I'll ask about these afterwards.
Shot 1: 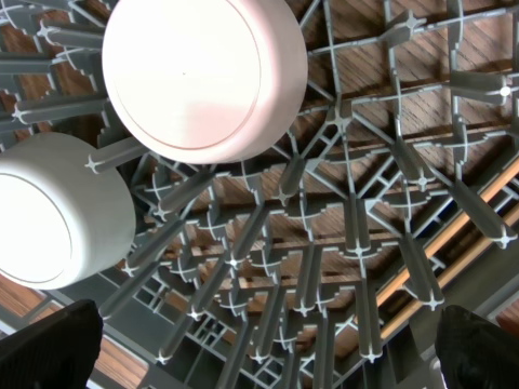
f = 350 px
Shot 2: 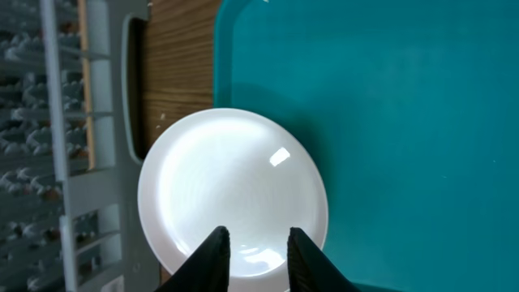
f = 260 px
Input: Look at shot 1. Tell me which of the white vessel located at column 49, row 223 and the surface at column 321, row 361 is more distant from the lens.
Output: The surface at column 321, row 361.
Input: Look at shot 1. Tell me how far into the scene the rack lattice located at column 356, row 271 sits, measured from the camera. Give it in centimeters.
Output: 28.9 centimeters.
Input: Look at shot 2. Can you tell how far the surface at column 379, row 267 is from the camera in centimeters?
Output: 24.8 centimeters.
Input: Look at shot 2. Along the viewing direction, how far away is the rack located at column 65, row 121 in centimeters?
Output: 21.1 centimeters.
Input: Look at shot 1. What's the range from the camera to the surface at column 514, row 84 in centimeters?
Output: 20.5 centimeters.
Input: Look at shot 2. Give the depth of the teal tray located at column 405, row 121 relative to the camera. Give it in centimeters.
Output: 23.0 centimeters.
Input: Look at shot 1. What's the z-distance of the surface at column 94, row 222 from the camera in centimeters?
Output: 23.6 centimeters.
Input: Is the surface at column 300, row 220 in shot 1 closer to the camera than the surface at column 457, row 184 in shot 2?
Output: No.
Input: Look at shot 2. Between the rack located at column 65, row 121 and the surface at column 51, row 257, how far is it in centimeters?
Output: 23.8 centimeters.
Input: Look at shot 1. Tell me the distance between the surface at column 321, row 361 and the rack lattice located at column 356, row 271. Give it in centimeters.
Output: 7.5 centimeters.
